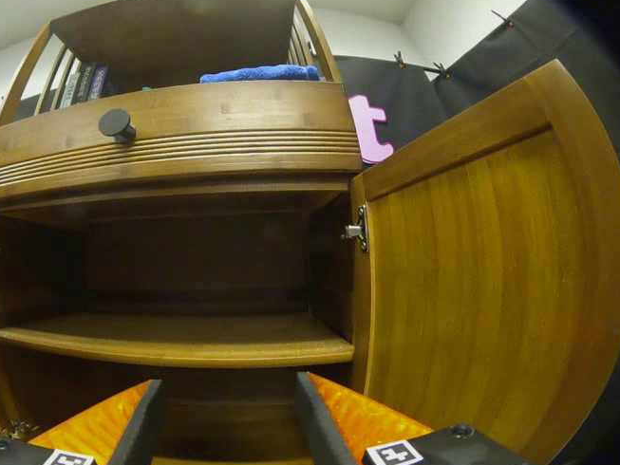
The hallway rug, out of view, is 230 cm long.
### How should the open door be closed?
Push it gently on its hinge.

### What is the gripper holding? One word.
Nothing

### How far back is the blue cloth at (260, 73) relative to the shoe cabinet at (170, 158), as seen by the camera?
73 millimetres.

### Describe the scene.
A brown wooden cabinet stands with its right door open, showing empty shelf space inside. A blue cloth and some books sit on top, above a drawer with a dark round knob. Black sheeting covers part of the pale wall behind, and a pink letter t shows beside the cabinet.

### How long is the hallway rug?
The hallway rug is 230 cm long.

